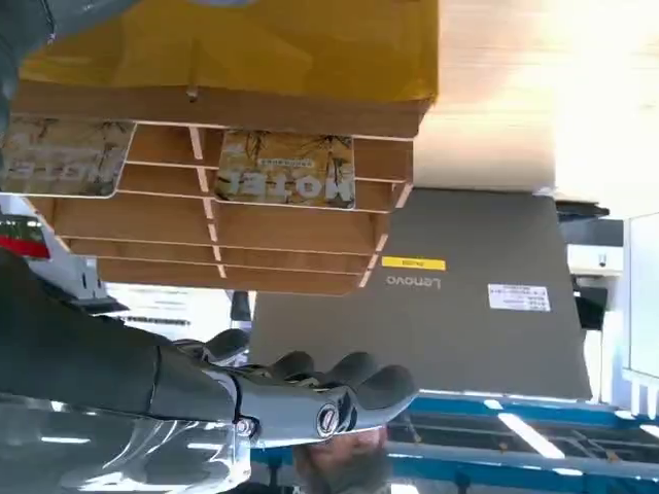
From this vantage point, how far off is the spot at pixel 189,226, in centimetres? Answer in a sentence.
The spot at pixel 189,226 sits 29.1 cm from the camera.

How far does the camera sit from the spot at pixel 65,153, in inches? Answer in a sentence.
The depth of the spot at pixel 65,153 is 7.8 in.

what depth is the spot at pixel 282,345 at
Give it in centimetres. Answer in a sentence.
Along the camera's viewing axis, the spot at pixel 282,345 is 48.6 cm out.

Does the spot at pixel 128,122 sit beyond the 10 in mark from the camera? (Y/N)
N

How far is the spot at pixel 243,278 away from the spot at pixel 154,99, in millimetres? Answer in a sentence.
The direct distance between the spot at pixel 243,278 and the spot at pixel 154,99 works out to 155 mm.

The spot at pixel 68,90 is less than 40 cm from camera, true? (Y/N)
Y

